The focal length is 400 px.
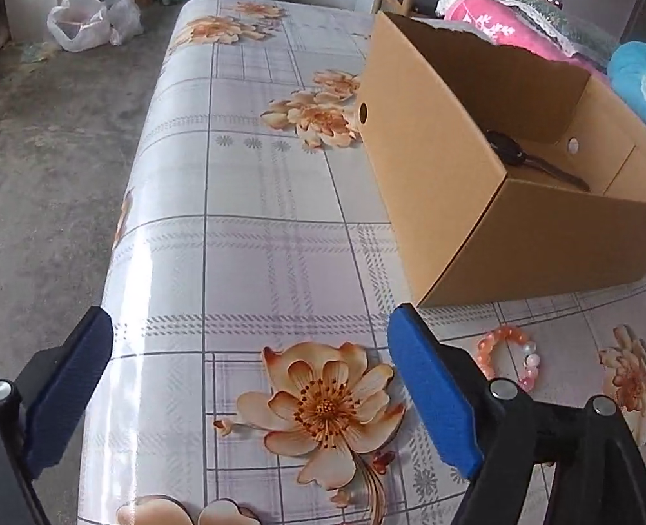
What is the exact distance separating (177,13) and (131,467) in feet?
6.46

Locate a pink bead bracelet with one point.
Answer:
(507, 358)

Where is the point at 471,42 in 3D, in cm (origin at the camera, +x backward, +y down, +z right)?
(-32.4, -20.4, 15.4)

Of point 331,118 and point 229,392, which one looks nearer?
point 229,392

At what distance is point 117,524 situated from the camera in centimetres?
14.3

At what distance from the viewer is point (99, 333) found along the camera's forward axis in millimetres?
91

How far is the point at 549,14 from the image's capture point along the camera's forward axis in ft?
2.34

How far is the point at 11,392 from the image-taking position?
58 millimetres

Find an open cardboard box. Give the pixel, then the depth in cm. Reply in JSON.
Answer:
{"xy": [456, 191], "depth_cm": 20.9}

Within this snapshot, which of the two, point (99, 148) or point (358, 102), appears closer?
point (358, 102)

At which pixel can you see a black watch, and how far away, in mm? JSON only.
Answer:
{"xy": [503, 146], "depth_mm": 378}

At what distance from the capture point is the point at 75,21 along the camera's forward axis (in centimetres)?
111.3

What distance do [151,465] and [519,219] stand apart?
0.728ft

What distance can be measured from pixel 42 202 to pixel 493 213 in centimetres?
95.9

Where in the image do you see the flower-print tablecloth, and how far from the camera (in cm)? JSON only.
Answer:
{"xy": [249, 197], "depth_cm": 28.0}

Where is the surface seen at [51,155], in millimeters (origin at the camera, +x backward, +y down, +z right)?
(-857, -276, -727)

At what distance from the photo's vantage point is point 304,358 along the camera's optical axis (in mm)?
219

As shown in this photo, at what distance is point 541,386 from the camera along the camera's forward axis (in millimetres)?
242

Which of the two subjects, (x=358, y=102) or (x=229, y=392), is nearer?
(x=229, y=392)

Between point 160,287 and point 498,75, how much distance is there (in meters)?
0.38

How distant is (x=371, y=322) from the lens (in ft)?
0.81
